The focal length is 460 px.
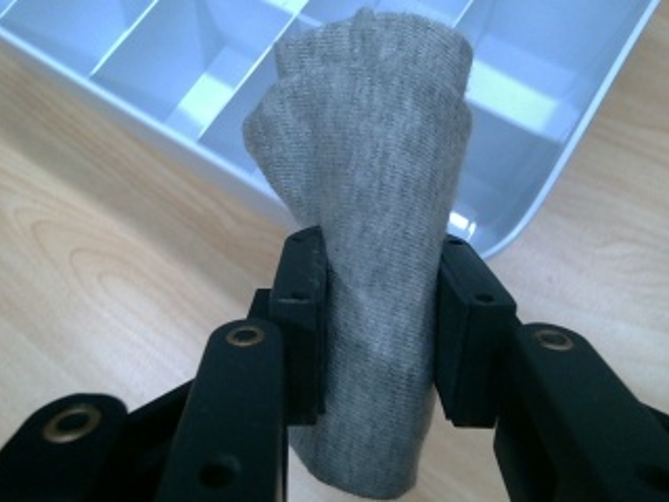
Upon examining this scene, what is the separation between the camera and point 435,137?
8.3 cm

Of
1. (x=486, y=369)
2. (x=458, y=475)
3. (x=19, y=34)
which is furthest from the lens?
(x=19, y=34)

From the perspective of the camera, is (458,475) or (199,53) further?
(199,53)

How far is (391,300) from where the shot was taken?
83 mm

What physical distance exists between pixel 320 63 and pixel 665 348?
7.98 inches

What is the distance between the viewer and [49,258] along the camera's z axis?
0.238 m

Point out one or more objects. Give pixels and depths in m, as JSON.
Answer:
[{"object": "rolled grey cloth", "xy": [368, 189], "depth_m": 0.083}]

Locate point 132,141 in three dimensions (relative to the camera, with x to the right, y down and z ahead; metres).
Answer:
(-0.112, -0.061, 0.252)

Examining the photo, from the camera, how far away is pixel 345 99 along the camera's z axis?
8.4 centimetres

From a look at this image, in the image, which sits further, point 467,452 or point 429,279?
point 467,452

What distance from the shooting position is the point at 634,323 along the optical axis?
0.203 meters

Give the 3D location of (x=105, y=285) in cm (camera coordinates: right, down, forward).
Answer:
(-11.6, 1.8, 23.1)

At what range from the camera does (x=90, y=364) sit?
0.221 metres

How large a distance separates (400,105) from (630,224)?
0.609ft

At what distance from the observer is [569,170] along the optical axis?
0.736ft

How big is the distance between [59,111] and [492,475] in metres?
0.294

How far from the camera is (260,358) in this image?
63 millimetres
